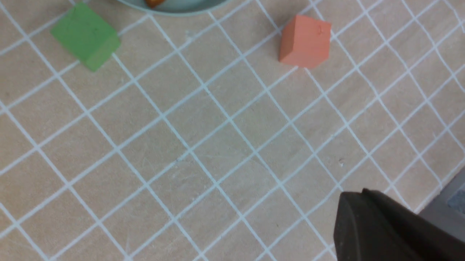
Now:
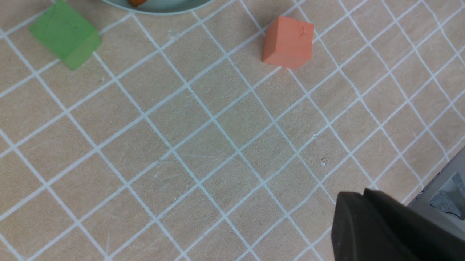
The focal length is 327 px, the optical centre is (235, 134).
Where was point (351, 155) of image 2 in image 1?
[369, 156]
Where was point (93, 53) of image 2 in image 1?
[113, 54]
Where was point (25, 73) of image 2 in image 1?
[47, 74]
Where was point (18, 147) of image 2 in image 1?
[41, 147]
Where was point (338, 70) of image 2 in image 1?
[356, 69]
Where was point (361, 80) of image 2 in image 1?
[379, 79]
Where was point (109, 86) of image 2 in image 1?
[128, 87]
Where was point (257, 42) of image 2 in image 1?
[274, 42]
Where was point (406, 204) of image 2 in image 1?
[425, 205]
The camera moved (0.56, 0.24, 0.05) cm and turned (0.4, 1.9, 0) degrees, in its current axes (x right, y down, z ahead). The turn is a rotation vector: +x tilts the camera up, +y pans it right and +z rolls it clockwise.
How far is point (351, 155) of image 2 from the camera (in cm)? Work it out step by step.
In image 1: (369, 156)
Lens distortion: small
Corrected for the turn = (369, 156) rotated by (-0.4, -1.9, 0) degrees = (357, 158)
Disparity in x = 357 - 351 = 6 px, too small to triangulate
Depth by eye: about 34.9 cm
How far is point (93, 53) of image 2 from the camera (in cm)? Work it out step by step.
In image 1: (113, 54)
Lens distortion: small
Corrected for the turn = (113, 54) rotated by (-0.4, -1.9, 0) degrees = (101, 55)
Disparity in x = 101 - 93 = 8 px, too small to triangulate
Depth by eye: about 29.3 cm
